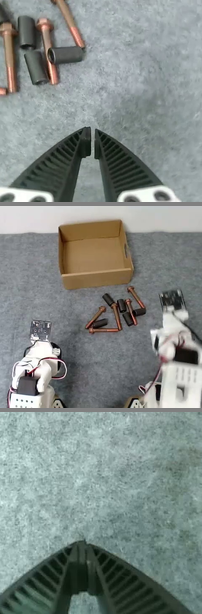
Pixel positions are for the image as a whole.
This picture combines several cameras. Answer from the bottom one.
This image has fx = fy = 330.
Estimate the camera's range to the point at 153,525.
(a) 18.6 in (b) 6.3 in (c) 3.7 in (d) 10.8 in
(b)
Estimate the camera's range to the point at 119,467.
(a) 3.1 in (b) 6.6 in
(b)
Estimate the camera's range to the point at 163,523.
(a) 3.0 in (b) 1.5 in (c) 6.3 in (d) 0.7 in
(c)
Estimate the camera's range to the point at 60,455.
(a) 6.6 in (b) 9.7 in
(a)
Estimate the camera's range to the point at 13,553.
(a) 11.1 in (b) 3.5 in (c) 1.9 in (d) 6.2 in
(d)
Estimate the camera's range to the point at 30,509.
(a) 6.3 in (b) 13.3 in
(a)
